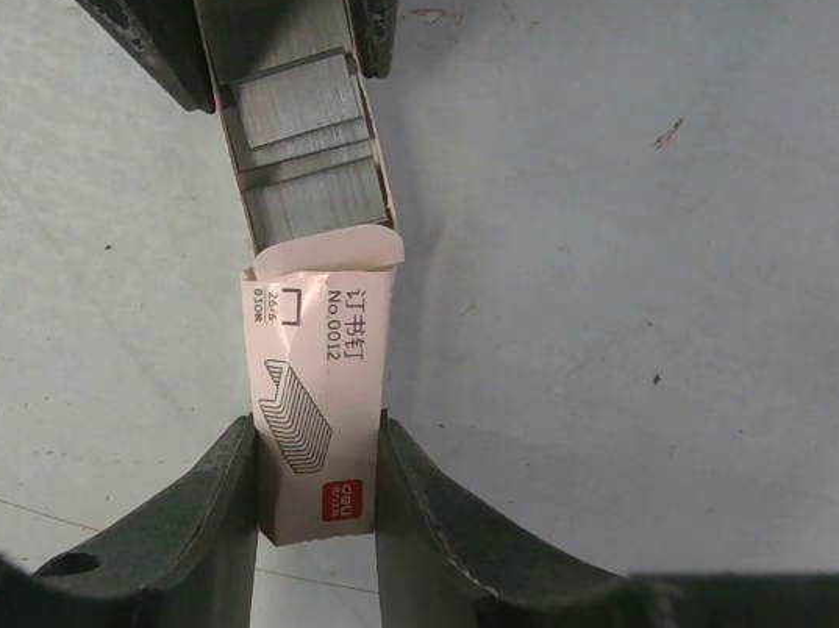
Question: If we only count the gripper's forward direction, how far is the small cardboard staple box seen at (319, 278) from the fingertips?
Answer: About 0.7 centimetres

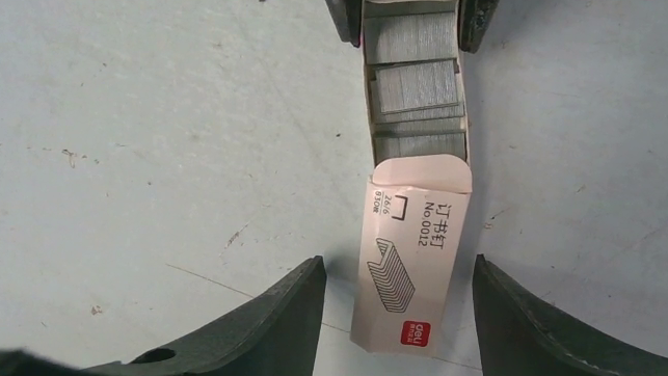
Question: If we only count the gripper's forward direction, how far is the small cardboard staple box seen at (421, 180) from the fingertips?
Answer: About 0.7 centimetres

